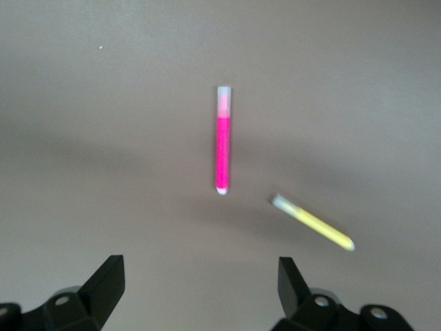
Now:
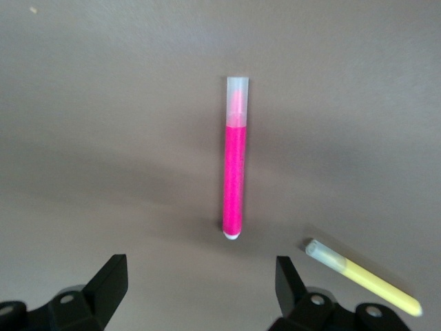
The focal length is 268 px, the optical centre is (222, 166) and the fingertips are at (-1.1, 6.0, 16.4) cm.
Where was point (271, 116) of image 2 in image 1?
[246, 110]
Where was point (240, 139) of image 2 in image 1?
[226, 125]
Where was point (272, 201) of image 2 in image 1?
[249, 167]
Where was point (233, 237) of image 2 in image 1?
[222, 191]
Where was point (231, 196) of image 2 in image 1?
[221, 162]
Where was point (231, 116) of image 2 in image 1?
[221, 110]
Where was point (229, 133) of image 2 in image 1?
[219, 121]
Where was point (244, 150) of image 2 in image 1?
[229, 132]
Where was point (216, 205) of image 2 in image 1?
[210, 172]
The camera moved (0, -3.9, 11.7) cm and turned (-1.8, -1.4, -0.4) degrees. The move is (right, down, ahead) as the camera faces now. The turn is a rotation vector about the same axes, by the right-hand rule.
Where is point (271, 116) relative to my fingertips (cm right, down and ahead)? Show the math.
Match in image 1: (246, 110)
Lens distortion: small
Corrected for the turn = (246, 110) rotated by (1.8, 1.4, 0.4) degrees = (253, 101)
Shift in x = 253 - 271 = -18 px
Pixels from centre = 253 - 222 = 31 px
Depth = (focal length * move right - pixels from centre * move ahead) / shift = (268 * 0 - 31 * 11.7) / (-18) = (0 - 362.7) / (-18) = -362.7 / (-18) = 20.1 cm
Right of the camera = (x - centre x) * depth / focal length = (271 - 222) * 20.1 / 268 = 3.7 cm
Down from the camera = (y - centre y) * depth / focal length = (116 - 166) * 20.1 / 268 = -3.8 cm
From the fingertips = (right, down, depth) - fingertips = (3.7, -3.8, 20.1) - (-1.1, 6.0, 16.4) = (4.8, -9.8, 3.7) cm
Is that point where the fingertips would close? no
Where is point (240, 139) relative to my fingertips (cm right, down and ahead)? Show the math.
Match in image 1: (226, 125)
Lens distortion: small
Corrected for the turn = (226, 125) rotated by (1.8, 1.4, 0.4) degrees = (233, 116)
Shift in y = 116 - 139 = -23 px
Pixels from centre = 116 - 166 = -50 px
Depth = (focal length * move down - pixels from centre * move ahead) / shift = (268 * (-3.9) - (-50) * 11.7) / (-23) = (-1045.2 - (-585)) / (-23) = -460.2 / (-23) = 20.0 cm
Right of the camera = (x - centre x) * depth / focal length = (240 - 222) * 20.0 / 268 = 1.3 cm
Down from the camera = (y - centre y) * depth / focal length = (139 - 166) * 20.0 / 268 = -2.0 cm
From the fingertips = (right, down, depth) - fingertips = (1.3, -2.0, 20.0) - (-1.1, 6.0, 16.4) = (2.4, -8.0, 3.6) cm
Is that point where the fingertips would close? no
